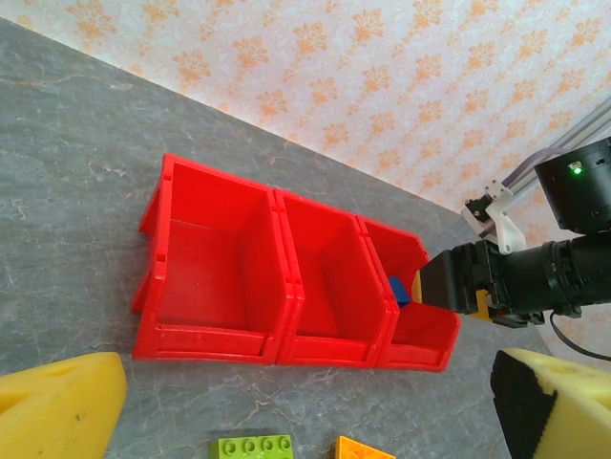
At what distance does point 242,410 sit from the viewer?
322 millimetres

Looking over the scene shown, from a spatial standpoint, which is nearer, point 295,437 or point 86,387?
point 86,387

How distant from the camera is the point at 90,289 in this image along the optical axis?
1.037 feet

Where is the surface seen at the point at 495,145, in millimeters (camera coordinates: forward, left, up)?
(828, -433, 188)

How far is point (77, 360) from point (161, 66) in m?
0.584

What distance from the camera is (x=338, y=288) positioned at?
45.9 centimetres

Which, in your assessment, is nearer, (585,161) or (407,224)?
(585,161)

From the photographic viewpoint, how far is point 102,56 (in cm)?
53.7

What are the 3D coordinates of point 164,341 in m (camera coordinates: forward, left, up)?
(0.282, 0.102, -0.084)

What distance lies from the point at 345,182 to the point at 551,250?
42.2cm

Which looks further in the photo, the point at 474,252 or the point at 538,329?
the point at 538,329

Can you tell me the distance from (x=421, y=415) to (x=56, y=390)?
44.5cm

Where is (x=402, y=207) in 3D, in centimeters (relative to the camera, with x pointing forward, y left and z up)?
(77.1, -20.9, 4.6)

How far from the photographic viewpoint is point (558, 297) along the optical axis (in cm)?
30.4

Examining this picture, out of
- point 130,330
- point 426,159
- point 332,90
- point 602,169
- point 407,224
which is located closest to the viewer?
point 602,169

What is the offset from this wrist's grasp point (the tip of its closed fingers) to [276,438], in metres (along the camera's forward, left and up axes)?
(0.211, 0.021, -0.135)

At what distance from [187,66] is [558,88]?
27.80 inches

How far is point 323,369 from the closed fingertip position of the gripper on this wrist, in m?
0.325

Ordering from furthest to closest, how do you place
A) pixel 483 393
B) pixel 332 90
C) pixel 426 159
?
1. pixel 426 159
2. pixel 332 90
3. pixel 483 393

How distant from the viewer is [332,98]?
671 mm

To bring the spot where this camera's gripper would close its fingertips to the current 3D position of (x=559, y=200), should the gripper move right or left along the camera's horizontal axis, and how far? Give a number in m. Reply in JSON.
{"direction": "right", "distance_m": 0.201}

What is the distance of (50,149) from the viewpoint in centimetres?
38.2

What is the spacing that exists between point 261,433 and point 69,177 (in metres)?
0.306

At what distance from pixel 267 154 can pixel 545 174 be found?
40.9 centimetres

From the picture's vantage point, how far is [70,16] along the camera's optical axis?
0.504 meters

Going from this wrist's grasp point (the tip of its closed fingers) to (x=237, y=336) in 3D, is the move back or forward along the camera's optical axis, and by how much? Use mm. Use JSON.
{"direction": "forward", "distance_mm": 217}

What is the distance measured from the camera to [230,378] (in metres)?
0.335
